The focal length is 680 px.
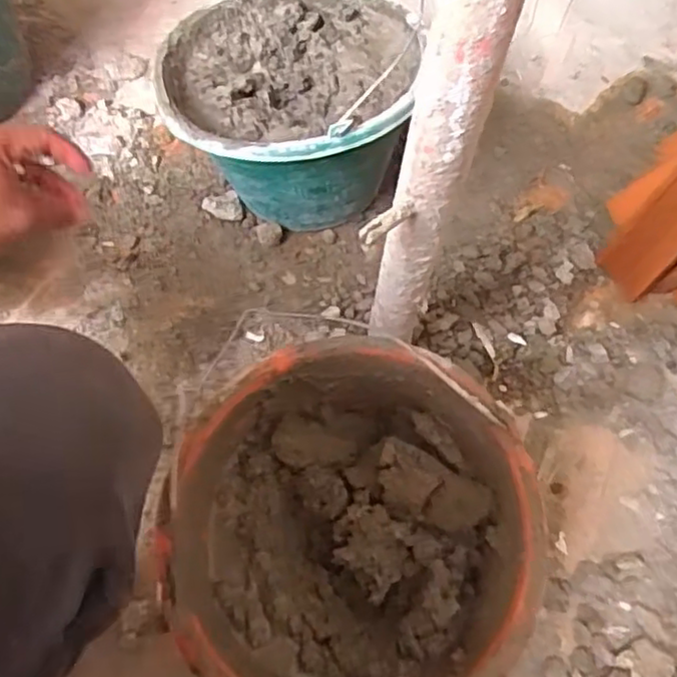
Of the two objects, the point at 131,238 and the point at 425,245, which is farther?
the point at 131,238

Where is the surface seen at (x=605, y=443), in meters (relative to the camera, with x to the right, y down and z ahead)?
(0.245, 0.092, 0.638)

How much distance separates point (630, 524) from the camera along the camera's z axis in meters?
0.605

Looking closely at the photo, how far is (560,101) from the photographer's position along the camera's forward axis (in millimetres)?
838

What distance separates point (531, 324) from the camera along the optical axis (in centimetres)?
68.4

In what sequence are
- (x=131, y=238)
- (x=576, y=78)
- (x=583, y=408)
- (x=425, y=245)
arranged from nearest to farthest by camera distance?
(x=425, y=245)
(x=583, y=408)
(x=131, y=238)
(x=576, y=78)

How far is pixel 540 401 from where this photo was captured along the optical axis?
2.161 feet

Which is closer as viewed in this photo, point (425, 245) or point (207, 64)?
point (425, 245)

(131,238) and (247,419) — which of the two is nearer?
(247,419)

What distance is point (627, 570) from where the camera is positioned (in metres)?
0.588

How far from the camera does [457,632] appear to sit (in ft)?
1.529

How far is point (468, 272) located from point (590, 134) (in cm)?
27.1

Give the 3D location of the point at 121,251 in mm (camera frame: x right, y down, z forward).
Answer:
(-241, -99, 746)

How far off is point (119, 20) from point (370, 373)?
2.423 ft

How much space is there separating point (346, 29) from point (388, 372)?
1.303 ft

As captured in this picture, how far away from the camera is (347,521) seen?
1.569ft

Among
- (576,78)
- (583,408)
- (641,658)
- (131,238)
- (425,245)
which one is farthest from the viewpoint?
(576,78)

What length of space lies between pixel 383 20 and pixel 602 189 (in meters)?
0.320

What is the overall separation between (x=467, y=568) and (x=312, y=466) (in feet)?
0.413

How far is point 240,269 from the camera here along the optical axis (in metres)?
0.729

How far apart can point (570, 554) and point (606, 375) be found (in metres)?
0.175

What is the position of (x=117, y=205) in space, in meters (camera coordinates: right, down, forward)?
(-0.258, -0.157, 0.775)

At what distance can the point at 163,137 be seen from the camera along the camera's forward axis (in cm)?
82.3
